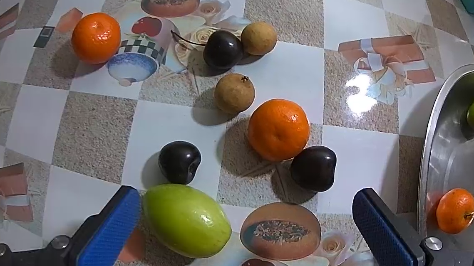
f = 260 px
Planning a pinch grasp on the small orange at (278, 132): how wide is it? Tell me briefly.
3.6 cm, roughly.
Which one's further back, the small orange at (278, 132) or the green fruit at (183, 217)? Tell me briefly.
The small orange, by depth.
